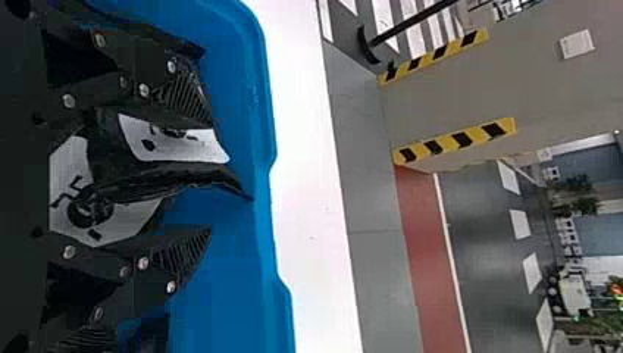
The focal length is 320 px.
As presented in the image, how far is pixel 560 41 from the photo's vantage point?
1727 mm

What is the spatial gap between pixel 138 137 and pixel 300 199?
20.3cm

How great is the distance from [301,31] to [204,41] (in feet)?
0.710

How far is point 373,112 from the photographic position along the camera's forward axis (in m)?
2.297

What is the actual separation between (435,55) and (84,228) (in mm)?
2389

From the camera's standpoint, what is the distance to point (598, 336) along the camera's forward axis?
18.918ft

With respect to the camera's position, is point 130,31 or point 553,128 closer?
point 130,31

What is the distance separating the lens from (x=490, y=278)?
362.1 cm

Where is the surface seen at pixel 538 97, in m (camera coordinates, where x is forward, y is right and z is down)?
(1.764, 1.242, -0.433)

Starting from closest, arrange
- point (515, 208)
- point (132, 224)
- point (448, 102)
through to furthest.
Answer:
1. point (132, 224)
2. point (448, 102)
3. point (515, 208)

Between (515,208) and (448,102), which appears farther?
(515,208)

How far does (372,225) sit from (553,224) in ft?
26.979

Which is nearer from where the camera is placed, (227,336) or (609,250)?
(227,336)

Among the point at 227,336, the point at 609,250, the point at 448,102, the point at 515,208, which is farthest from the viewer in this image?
the point at 609,250

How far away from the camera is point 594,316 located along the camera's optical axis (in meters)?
6.096

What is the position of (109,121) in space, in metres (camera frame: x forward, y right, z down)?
(0.160, -0.104, -0.027)

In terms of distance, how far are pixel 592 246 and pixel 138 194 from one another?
9.870 m

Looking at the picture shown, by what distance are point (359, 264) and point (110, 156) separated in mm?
1653

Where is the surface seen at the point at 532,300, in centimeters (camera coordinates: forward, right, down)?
(532.1, 365.0, 211.6)

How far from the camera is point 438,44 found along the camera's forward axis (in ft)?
14.233

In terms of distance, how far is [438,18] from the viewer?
15.828ft

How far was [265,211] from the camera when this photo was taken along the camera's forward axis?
8.47 inches

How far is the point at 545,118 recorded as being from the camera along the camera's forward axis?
173.2 cm
